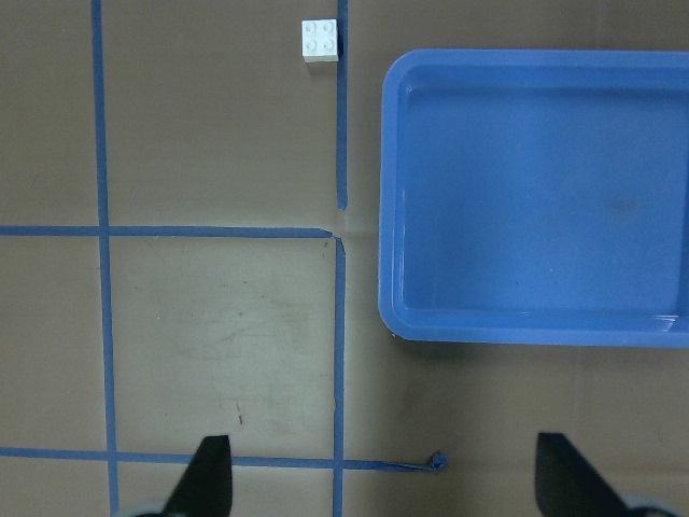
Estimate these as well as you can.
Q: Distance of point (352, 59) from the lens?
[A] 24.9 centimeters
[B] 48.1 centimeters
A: B
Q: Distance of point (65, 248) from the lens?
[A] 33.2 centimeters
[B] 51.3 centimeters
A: B
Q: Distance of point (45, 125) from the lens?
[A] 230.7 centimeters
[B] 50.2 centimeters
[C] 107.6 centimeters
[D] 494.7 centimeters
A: B
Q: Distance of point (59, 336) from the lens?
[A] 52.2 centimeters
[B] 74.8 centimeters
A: A
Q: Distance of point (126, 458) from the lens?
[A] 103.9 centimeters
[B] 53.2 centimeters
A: B
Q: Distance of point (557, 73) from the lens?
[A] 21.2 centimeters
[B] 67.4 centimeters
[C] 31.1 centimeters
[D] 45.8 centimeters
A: D
